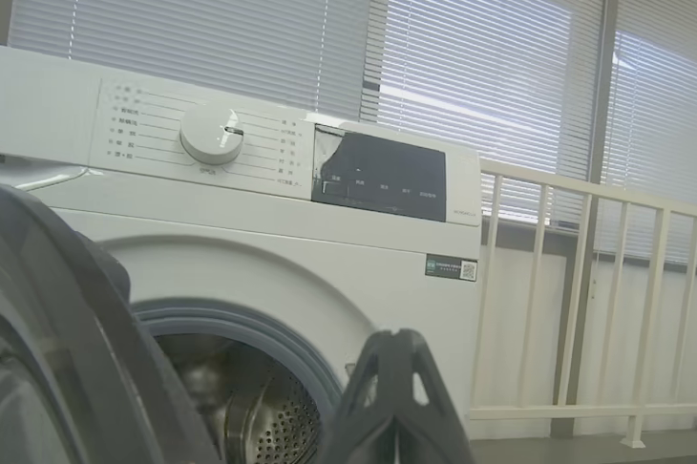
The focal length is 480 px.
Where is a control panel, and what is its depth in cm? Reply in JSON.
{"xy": [198, 137], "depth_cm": 40.8}
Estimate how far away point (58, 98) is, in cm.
38.1
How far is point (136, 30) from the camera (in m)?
1.105
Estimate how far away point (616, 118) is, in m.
1.640
